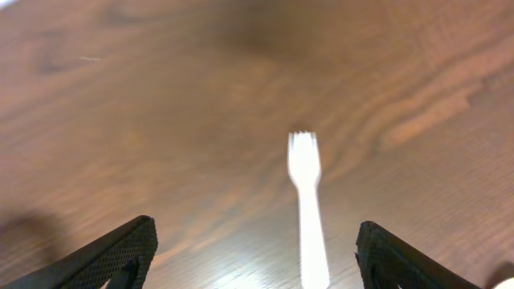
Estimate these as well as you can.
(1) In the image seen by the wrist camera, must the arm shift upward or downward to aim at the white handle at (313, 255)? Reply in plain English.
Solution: In my own camera frame, to point at the white handle at (313, 255) I have to go down.
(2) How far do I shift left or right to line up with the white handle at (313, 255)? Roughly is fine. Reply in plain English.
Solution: The lateral shift required before the jaws line up with the white handle at (313, 255) is 6 cm right.
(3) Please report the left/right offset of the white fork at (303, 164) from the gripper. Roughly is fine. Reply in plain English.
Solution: Seen from the wrist camera, the white fork at (303, 164) is offset from the fingertips by 5 cm right.
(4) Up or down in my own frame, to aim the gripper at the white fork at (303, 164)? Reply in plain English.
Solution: In the gripper's frame, pointing straight at the white fork at (303, 164) requires the gripper to move down.
